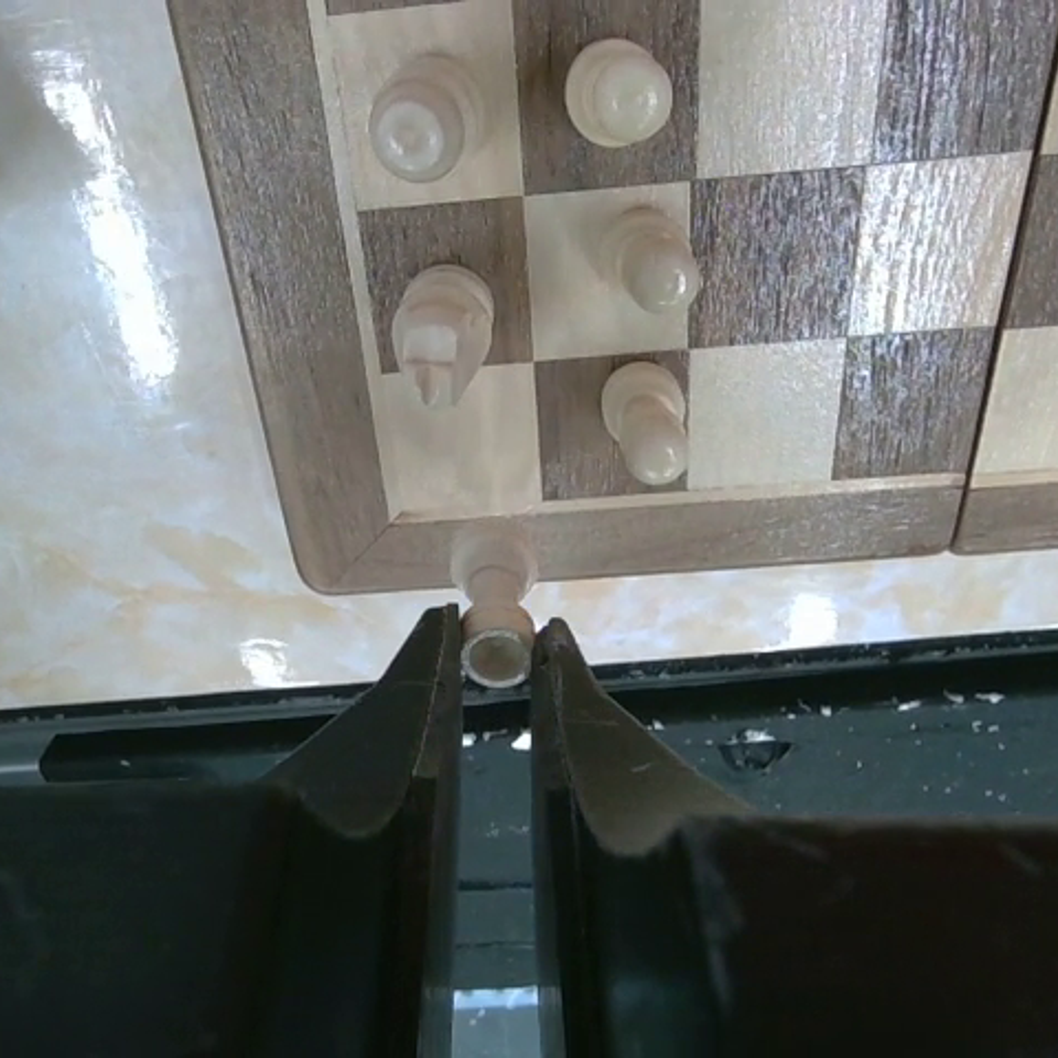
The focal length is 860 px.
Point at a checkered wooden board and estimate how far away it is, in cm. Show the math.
Position in the image: (838, 164)
Opposite edges: (239, 295), (1001, 295)
Size in the image = 1001 - 239 = 762 px
Actual size ≈ 14.3 cm
Depth = focal length * actual size / size in the image = 860 * 14.3 / 762 = 16.1 cm
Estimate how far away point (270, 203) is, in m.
0.15
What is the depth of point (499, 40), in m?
0.14
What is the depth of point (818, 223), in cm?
15.3
